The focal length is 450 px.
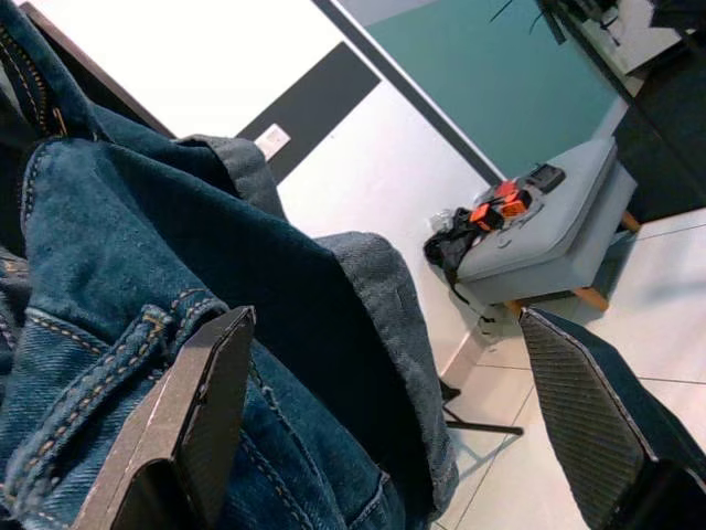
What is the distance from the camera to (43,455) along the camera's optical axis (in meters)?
0.106

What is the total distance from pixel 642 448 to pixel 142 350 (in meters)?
0.115

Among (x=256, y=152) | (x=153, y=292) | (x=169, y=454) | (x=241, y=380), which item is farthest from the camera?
(x=256, y=152)

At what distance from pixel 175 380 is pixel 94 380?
5.3cm

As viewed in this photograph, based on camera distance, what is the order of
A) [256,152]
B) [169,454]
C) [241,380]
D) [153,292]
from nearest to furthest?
[169,454] < [241,380] < [153,292] < [256,152]

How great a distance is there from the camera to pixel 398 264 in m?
0.195

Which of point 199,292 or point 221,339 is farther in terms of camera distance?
point 199,292

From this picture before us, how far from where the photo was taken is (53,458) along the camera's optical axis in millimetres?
106

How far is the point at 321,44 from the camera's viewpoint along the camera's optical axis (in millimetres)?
1422

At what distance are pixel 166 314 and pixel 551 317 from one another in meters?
0.102

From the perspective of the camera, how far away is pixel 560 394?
9.5 centimetres

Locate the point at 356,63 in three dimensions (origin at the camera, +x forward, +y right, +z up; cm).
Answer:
(144.7, 2.2, 63.1)

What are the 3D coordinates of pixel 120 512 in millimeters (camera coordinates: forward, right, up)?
(64, -33, -36)

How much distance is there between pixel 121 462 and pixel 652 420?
83 millimetres

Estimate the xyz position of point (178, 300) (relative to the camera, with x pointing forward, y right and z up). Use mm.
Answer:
(129, -49, -12)

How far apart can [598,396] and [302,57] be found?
1484mm

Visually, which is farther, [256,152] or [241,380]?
[256,152]

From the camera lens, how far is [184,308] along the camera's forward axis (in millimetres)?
127

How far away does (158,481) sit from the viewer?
67mm

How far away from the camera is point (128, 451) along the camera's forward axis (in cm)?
6.9

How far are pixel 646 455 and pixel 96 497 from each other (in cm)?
8.2

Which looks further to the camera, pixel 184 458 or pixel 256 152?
pixel 256 152

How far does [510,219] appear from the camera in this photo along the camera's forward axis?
1.228 m
